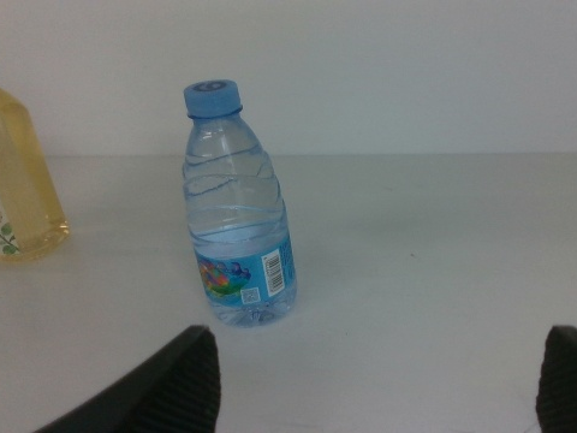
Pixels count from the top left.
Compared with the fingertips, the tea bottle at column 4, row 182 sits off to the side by 29.3 centimetres to the left.
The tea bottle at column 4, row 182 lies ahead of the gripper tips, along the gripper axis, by 32.9 centimetres.
